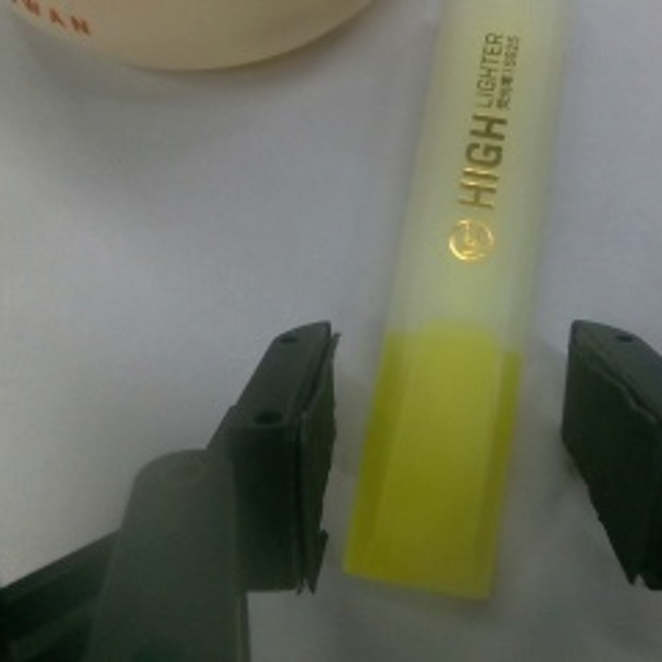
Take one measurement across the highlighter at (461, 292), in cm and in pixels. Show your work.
True size ≈ 2.0 cm
Edges: (396, 284), (528, 301)
Size in the image = √((528 - 396)² + (301 - 284)²) = 133 px
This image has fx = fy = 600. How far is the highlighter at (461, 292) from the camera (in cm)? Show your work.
Depth = focal length × true size / size in the image = 600 × 2.0 / 133 = 9.0 cm
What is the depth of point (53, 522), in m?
0.11
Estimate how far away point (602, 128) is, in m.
0.12
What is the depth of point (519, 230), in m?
0.10
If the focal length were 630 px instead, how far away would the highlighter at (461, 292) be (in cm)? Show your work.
Depth = focal length × true size / size in the image = 630 × 2.0 / 133 = 9.5 cm
